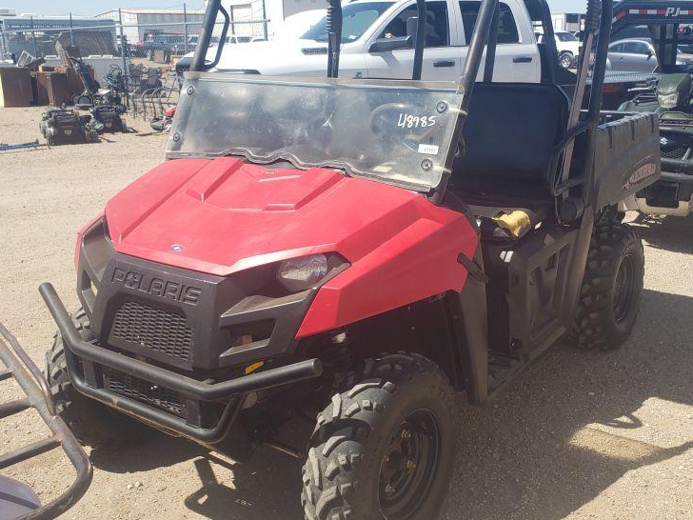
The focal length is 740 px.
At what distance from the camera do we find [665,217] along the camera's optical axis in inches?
317

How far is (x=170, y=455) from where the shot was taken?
3717 millimetres

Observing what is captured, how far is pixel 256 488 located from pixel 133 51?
4271 cm

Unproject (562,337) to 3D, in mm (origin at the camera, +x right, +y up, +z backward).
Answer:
(1371, -494, -4627)

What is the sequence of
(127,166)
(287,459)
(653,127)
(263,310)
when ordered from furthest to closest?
1. (127,166)
2. (653,127)
3. (287,459)
4. (263,310)

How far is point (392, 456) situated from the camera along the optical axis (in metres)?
2.87

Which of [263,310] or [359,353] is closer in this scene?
[263,310]

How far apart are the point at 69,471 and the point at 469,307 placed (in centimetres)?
207

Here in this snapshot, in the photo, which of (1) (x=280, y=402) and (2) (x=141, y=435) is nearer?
(1) (x=280, y=402)

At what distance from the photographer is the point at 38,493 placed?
11.3ft

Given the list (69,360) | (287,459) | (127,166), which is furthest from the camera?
(127,166)

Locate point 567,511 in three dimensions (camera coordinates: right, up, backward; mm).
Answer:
(958, -1090, -3158)

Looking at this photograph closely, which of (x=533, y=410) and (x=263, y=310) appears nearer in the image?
(x=263, y=310)

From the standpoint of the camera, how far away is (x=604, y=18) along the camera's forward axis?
148 inches

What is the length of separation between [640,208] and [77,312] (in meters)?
5.20

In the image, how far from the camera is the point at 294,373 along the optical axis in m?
2.45

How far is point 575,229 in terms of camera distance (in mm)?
3917

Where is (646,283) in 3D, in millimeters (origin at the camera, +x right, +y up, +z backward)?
(2495, -195, -5992)

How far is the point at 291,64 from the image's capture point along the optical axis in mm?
8983

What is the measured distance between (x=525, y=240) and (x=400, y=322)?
35.7 inches

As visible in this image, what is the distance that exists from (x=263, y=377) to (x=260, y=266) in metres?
0.39

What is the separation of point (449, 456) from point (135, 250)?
1489mm

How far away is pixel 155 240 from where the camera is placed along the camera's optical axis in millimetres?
2835
